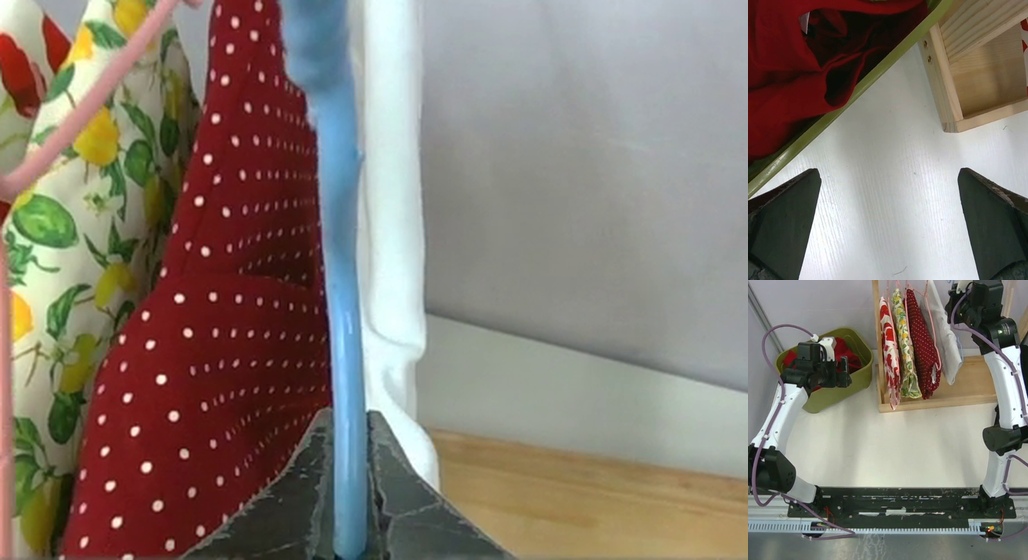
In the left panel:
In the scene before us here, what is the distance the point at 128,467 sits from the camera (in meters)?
0.23

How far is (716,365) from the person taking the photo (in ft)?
2.03

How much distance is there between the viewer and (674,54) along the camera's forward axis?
0.40m

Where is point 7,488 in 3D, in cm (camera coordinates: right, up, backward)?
(-11.4, -6.5, -23.5)

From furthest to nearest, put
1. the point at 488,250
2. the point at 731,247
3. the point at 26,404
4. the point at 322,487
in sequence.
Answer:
the point at 488,250, the point at 731,247, the point at 26,404, the point at 322,487

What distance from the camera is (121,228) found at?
0.29 m

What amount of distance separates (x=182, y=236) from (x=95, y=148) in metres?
0.05

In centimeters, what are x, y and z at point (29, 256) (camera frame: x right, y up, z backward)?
(-11.6, 0.7, -25.9)

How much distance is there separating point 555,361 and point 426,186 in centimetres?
20.7

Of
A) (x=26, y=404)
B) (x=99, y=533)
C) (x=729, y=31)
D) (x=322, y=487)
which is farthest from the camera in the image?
(x=729, y=31)

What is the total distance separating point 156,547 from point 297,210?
15.8 centimetres

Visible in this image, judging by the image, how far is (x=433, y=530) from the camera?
8.6cm

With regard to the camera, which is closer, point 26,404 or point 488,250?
point 26,404

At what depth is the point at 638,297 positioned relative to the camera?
57.2 cm

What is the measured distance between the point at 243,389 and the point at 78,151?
10.3 cm

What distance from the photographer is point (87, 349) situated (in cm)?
26.9

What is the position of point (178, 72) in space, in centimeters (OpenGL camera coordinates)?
(-8.5, 9.0, -34.2)

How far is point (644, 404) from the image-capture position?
62.7cm

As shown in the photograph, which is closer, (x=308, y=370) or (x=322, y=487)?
(x=322, y=487)

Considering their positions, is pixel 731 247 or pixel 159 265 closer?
pixel 159 265

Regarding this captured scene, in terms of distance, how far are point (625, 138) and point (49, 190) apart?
31.9 cm

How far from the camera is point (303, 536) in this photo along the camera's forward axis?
8.4cm

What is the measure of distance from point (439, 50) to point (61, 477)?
0.30 metres
